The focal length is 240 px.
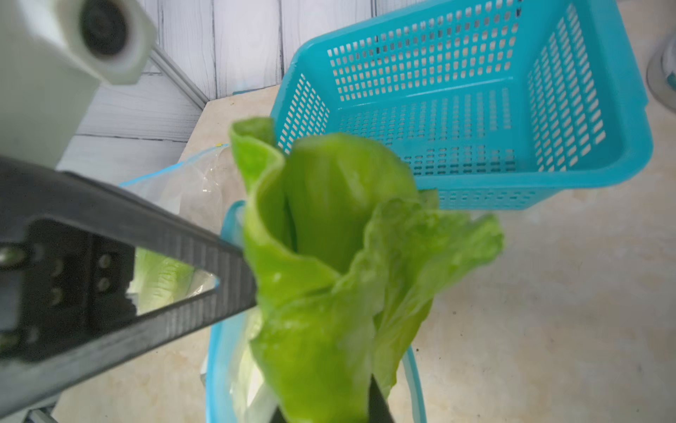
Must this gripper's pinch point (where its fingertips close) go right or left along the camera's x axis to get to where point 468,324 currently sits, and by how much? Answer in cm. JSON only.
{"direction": "right", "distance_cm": 13.7}

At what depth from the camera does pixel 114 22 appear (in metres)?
0.08

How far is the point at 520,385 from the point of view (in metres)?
0.21

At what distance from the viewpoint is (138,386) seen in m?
0.36

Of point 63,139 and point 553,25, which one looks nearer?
point 63,139

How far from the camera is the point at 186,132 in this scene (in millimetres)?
609

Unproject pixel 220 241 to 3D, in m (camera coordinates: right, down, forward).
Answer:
(-0.036, 0.005, 0.075)

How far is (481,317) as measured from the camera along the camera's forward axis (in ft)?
0.78

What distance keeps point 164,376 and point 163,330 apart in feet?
1.29

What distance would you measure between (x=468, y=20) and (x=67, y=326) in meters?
0.42

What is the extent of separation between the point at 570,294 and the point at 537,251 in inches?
1.67

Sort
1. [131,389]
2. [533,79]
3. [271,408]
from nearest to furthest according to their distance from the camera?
[271,408] < [533,79] < [131,389]

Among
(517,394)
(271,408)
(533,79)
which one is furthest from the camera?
(533,79)

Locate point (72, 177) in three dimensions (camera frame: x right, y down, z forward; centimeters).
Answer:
(-6.8, -1.2, 6.2)

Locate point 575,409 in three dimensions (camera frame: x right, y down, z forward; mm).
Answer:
(199, 141, 194)

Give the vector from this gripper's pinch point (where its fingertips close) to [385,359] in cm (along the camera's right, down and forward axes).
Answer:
(1.9, -0.3, -0.5)

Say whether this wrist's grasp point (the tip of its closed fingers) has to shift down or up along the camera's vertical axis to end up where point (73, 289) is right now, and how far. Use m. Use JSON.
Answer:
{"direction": "up", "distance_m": 0.033}

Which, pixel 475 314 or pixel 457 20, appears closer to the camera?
pixel 475 314

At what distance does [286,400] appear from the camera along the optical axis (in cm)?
5.8

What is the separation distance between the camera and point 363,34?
0.33m

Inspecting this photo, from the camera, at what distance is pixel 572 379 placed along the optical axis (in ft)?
0.66

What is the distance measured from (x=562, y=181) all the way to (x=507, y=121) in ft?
0.57

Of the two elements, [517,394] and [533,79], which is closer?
[517,394]

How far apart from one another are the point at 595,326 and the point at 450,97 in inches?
12.02

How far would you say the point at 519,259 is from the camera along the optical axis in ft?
0.80

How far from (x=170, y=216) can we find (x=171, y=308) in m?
0.03

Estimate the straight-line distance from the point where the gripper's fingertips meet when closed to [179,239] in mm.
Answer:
70
